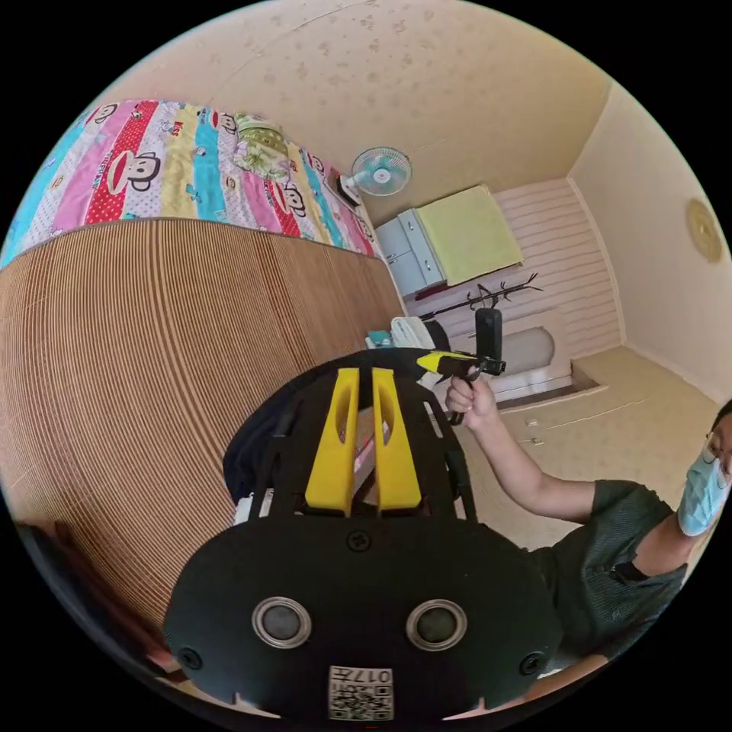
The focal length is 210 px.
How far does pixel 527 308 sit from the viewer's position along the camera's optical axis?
2.07 meters

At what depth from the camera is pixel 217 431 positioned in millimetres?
345

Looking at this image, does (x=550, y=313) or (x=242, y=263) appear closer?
(x=242, y=263)

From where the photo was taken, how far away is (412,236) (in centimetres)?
190.4

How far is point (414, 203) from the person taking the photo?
1.76m

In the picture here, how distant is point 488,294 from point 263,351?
2.48 metres

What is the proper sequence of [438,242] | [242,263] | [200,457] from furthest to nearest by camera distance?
[438,242] → [242,263] → [200,457]

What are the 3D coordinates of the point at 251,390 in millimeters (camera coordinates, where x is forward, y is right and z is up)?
(430, -264, -38)

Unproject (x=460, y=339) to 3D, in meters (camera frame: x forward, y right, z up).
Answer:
(2.493, 1.099, 0.417)

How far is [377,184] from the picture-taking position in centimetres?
98.4

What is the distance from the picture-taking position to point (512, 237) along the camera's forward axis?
1650 mm

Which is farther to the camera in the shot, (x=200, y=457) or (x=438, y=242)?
(x=438, y=242)

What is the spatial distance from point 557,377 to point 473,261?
1804mm

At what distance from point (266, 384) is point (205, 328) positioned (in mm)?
187

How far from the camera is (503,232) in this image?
1.66m

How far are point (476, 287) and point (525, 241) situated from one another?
85.7 centimetres

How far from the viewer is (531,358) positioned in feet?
7.33

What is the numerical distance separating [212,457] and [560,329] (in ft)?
10.32

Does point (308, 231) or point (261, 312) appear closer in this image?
point (261, 312)

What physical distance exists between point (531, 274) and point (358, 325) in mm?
2368

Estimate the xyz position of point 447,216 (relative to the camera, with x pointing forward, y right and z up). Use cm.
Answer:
(178.6, 78.7, 161.5)

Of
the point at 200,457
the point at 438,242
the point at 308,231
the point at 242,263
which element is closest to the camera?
the point at 200,457

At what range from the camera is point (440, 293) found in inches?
92.73
